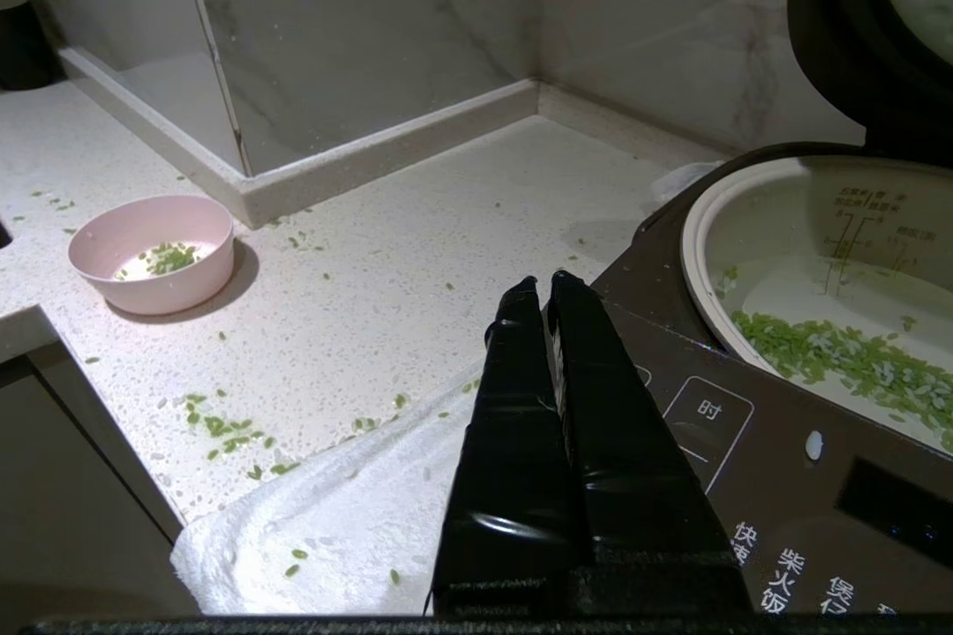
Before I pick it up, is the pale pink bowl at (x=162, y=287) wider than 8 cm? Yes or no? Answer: yes
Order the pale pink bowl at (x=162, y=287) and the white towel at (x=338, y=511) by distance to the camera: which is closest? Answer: white towel
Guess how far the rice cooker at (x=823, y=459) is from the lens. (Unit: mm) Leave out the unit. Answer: 139
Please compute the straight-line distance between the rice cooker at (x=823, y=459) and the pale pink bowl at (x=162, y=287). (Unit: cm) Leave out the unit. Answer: 43.8
